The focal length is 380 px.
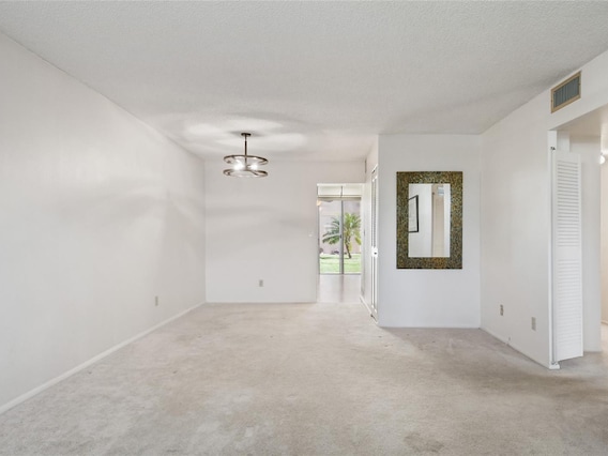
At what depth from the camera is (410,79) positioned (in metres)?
3.17

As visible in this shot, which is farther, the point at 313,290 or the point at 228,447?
the point at 313,290

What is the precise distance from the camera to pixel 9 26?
2453 mm

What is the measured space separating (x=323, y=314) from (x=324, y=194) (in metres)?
5.06

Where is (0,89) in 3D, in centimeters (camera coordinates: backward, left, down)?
(-254, 198, -91)

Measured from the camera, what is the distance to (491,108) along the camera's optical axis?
3854 mm

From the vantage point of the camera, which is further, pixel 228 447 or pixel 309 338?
pixel 309 338

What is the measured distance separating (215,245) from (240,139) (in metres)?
2.22

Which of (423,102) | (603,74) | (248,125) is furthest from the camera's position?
(248,125)

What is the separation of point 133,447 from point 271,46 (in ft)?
8.57

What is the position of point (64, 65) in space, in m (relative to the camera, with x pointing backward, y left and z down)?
(-3.01, 1.86, -1.26)

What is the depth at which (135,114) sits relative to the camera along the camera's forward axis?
4157mm

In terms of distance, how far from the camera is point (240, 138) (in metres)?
5.14

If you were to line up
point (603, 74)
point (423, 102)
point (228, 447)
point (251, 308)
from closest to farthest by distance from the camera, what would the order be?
point (228, 447) < point (603, 74) < point (423, 102) < point (251, 308)

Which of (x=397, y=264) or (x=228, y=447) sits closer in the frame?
(x=228, y=447)

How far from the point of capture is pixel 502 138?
4243 millimetres

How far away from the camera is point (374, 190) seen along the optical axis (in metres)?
5.51

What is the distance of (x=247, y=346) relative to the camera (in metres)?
4.03

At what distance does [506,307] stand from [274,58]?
349cm

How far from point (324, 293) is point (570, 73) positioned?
5.41 m

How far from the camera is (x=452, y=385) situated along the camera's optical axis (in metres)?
2.92

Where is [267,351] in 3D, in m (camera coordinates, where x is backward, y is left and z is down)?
(-3.85, 0.37, 1.25)

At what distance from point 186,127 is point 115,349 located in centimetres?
260
